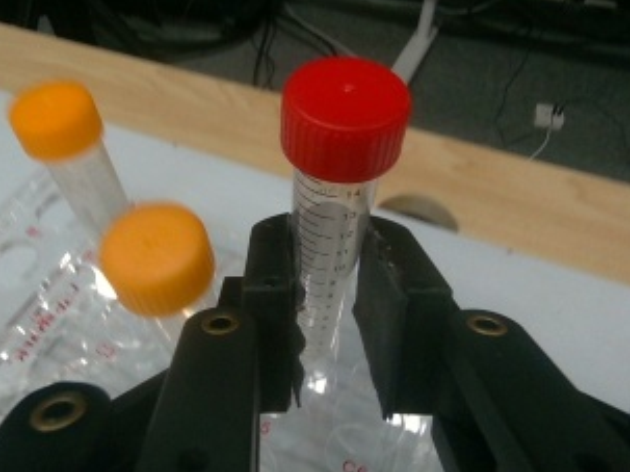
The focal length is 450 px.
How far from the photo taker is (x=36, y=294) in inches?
5.27

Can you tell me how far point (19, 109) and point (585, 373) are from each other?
22.9 cm

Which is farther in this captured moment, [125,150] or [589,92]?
[589,92]

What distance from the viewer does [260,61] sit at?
147.1 centimetres

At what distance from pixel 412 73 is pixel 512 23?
54.4cm

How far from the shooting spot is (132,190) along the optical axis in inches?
10.04

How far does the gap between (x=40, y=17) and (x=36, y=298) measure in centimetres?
148.4

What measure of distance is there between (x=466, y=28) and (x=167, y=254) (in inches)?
70.42

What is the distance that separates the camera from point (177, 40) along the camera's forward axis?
4.784 feet

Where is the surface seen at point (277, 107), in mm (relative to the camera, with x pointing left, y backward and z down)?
(29, -337, -97)

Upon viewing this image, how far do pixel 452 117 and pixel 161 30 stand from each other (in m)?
0.94

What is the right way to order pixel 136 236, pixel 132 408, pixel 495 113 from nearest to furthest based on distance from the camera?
1. pixel 132 408
2. pixel 136 236
3. pixel 495 113

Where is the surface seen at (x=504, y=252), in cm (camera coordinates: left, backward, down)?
(-9.6, -23.7, 0.8)

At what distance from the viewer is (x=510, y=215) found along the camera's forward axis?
279 mm

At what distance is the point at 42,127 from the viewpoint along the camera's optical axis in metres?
0.10

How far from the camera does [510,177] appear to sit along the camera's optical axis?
0.982 ft

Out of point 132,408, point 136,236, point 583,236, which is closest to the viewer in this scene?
point 132,408

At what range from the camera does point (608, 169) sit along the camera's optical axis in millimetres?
1197

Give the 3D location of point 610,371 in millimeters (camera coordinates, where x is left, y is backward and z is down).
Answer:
(-125, -202, 58)

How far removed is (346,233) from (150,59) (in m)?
1.52

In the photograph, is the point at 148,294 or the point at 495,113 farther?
the point at 495,113

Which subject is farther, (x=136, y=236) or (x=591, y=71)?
(x=591, y=71)

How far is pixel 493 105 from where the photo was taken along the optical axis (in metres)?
1.35
